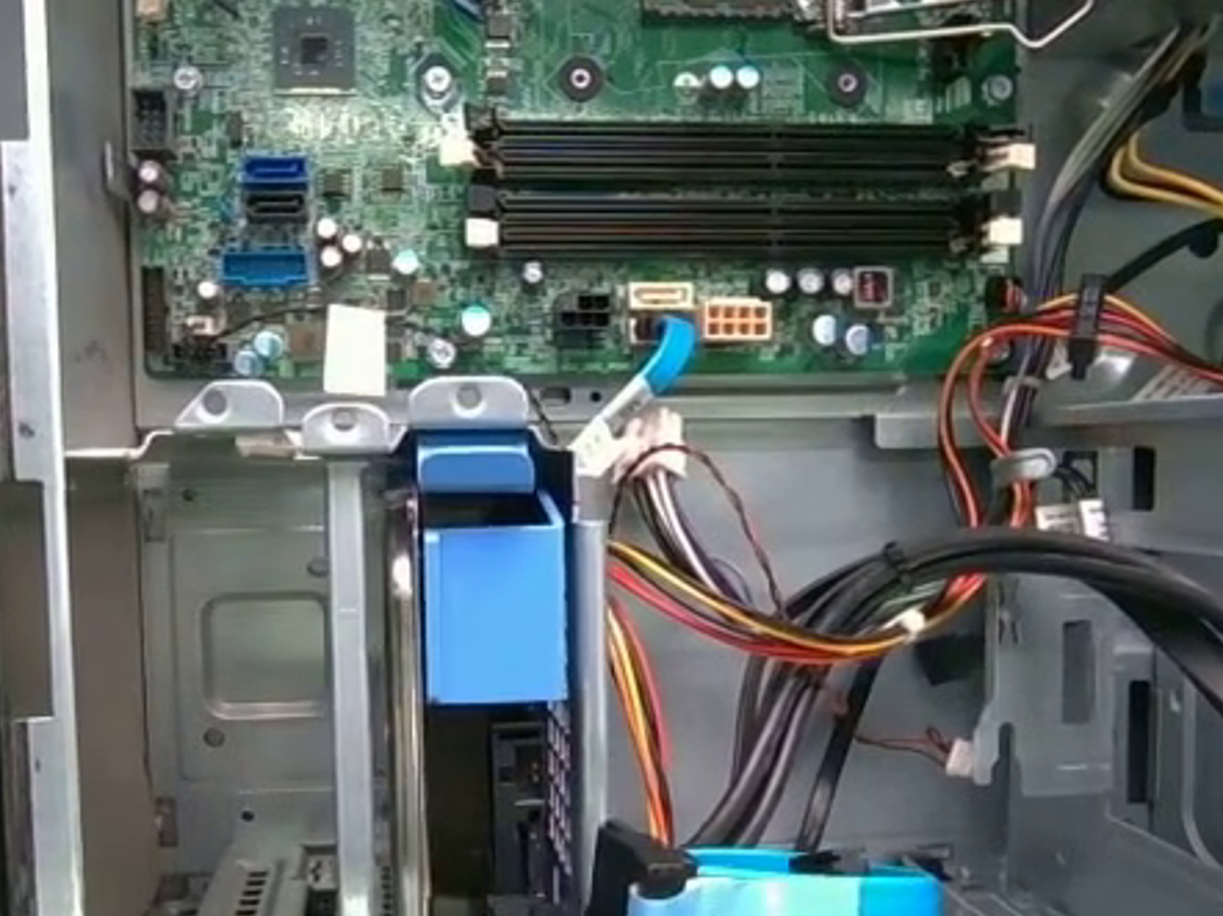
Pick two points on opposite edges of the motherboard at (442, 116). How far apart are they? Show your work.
True span ≈ 24.9 cm
Edge pixels: (131, 116), (1014, 116)
Apparent span = 1014 - 131 = 883 px
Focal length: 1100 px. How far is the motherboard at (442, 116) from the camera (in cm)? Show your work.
Distance = focal length × true span / apparent span = 1100 × 24.9 / 883 = 31.0 cm
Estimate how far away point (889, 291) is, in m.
0.31
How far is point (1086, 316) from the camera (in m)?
0.28
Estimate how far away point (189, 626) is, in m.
0.32
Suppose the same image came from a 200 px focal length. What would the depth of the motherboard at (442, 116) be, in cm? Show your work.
Distance = focal length × true span / apparent span = 200 × 24.9 / 883 = 5.6 cm
